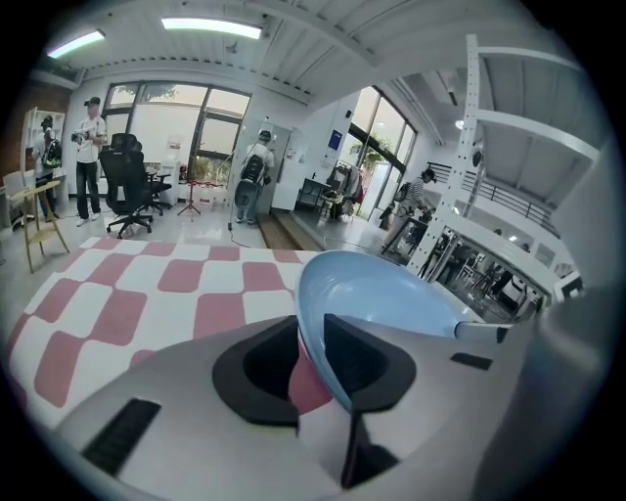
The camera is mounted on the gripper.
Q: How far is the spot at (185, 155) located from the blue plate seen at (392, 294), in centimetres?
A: 385 cm
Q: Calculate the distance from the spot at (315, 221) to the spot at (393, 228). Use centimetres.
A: 147 cm
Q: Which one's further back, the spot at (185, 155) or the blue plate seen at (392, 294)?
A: the spot at (185, 155)
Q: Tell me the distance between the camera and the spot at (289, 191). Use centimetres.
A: 288 cm
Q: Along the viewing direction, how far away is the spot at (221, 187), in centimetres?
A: 259 cm
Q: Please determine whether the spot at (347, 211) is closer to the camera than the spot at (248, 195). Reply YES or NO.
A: NO
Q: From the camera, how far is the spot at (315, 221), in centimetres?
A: 295 cm
